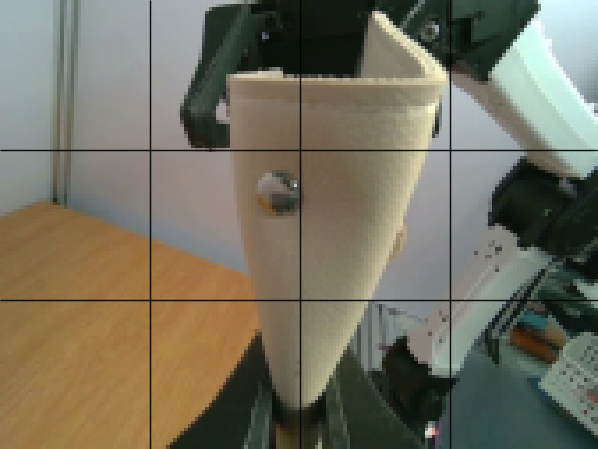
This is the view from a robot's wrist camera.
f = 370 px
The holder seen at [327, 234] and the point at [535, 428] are 786 mm apart.
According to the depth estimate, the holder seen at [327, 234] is 52 mm from the camera.
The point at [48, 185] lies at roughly 793 mm from the camera.
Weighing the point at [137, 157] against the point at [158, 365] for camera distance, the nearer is the point at [158, 365].
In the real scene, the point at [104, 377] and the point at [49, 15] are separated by 630 mm, point to point.
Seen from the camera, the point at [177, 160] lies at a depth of 755 mm.
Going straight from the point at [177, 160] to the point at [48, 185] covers 305 mm.
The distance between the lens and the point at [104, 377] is 473 mm.
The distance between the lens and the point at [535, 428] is 623 mm.
